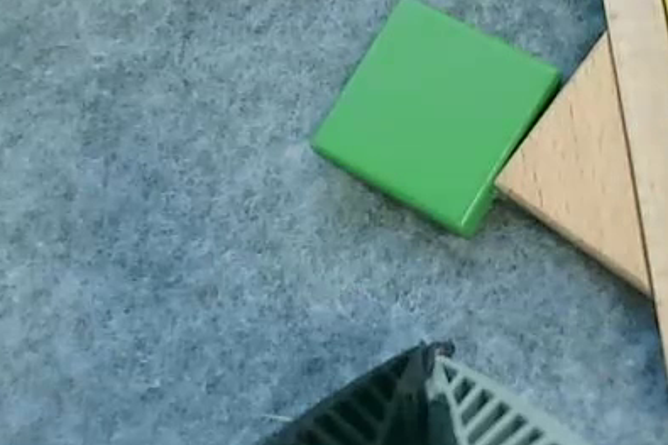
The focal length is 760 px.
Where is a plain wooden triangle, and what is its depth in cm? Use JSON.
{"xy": [582, 170], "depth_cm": 13.8}
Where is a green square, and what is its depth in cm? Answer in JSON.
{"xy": [435, 115], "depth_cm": 14.5}
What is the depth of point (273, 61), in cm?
16.9
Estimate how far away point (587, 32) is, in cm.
15.1
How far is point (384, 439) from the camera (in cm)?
10.7
